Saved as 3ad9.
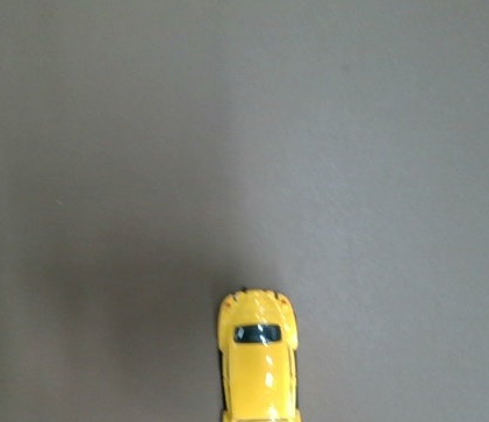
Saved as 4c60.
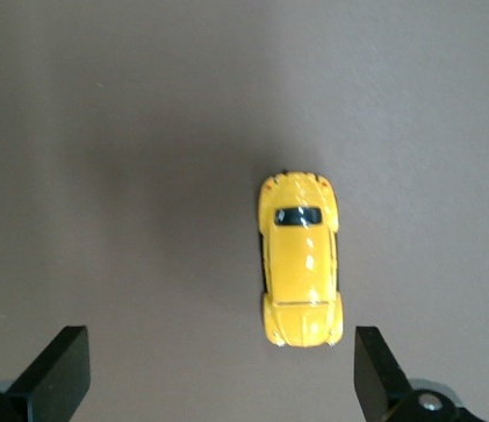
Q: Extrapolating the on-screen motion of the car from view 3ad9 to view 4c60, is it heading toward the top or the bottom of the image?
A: The top
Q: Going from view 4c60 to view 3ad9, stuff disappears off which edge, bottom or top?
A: Bottom
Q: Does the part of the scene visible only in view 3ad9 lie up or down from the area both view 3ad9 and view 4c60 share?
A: Up
